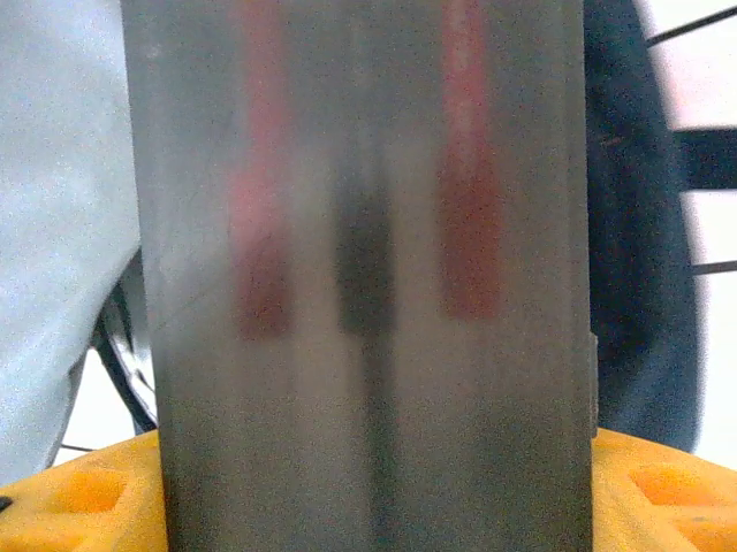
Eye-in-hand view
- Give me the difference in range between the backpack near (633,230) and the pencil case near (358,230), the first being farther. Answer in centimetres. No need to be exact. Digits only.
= 12
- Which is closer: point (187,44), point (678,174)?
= point (187,44)
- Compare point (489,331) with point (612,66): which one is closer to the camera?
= point (489,331)
